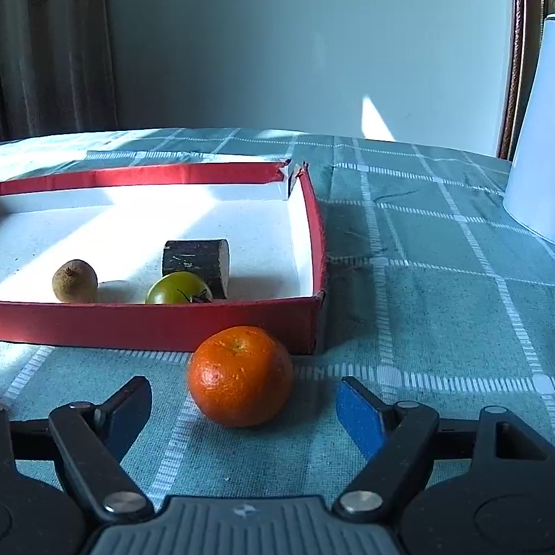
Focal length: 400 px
nearer of the orange and the kiwi at <75, 282>: the orange
